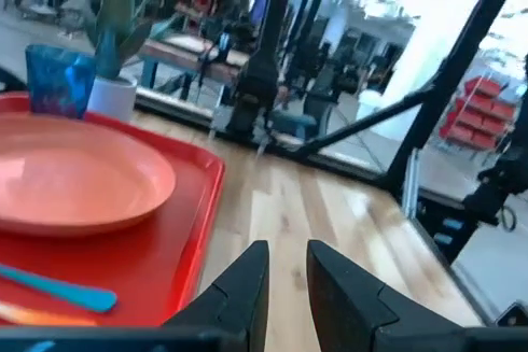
Query: The plate @ (40, 176): still ahead of the fingertips after they advance 15 cm in the direction they face?
Result: Yes.
Query: Up or down, in the image from the gripper's camera, to point the fingers at the teal handle @ (96, 299)? Reply in plain English.
Result: Move down in the image.
Query: The teal handle @ (96, 299) is to the right of the end effector, true?
Result: No.
Query: How much left-right adjustment before the fingers are lined up with the plate @ (40, 176)? Reply in plain English.
Result: Maybe 26.9 cm left.
